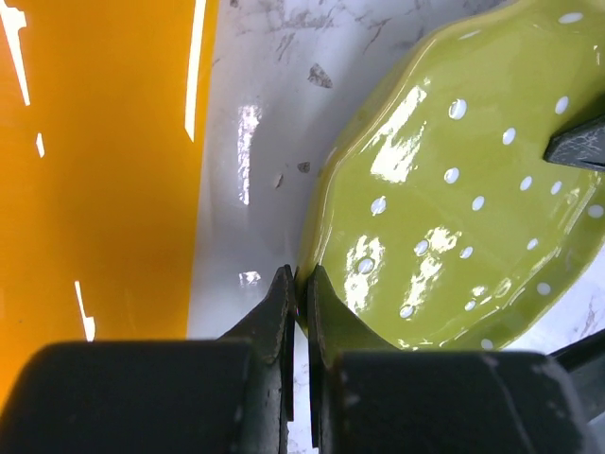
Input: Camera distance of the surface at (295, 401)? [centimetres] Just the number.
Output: 6.9
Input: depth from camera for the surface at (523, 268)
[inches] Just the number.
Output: 8.4
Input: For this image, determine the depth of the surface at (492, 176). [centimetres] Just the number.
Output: 17.1
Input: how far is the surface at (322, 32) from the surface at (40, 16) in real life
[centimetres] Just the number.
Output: 8.3
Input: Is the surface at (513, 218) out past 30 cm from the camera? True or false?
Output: False
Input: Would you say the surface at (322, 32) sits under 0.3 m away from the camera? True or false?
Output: True
